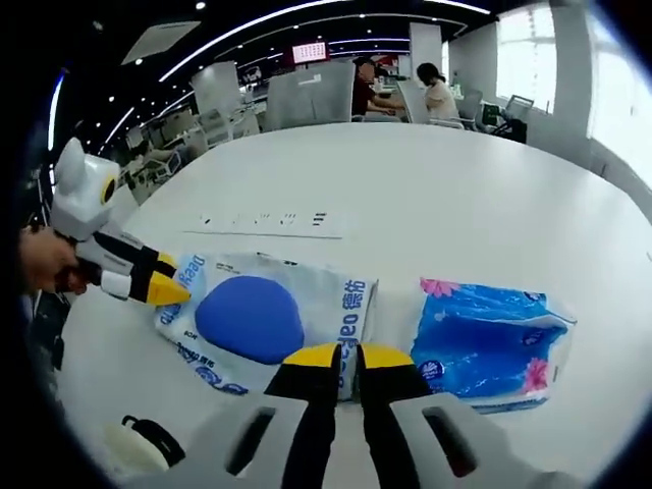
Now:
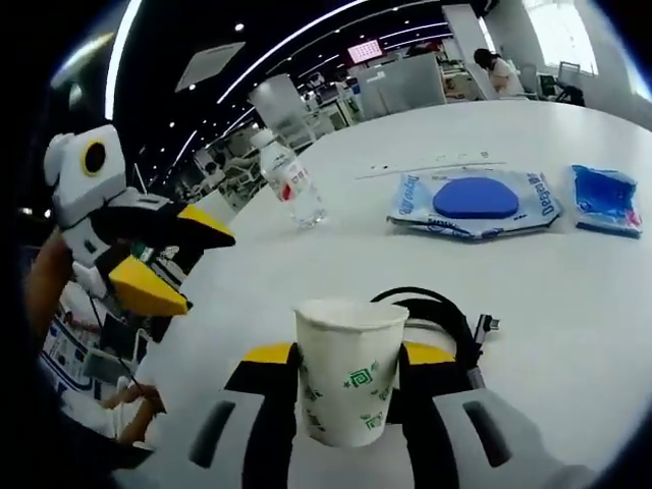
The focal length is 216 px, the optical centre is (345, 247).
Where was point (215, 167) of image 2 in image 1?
[139, 153]
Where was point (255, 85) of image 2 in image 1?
[200, 68]
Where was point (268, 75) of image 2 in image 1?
[215, 60]
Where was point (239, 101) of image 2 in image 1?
[181, 82]
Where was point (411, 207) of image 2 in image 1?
[175, 312]
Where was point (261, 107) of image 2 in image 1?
[199, 92]
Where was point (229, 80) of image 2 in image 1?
[175, 60]
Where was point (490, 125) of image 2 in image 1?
[376, 162]
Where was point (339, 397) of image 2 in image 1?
out of view
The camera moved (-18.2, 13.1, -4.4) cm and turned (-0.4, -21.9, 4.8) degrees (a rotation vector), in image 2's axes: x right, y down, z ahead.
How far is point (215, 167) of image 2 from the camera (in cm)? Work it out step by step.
In image 1: (139, 153)
Lens distortion: too large to triangulate
Depth by eye: about 376.4 cm
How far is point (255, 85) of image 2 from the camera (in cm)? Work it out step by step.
In image 1: (200, 68)
Lens distortion: too large to triangulate
Depth by eye: about 385.9 cm
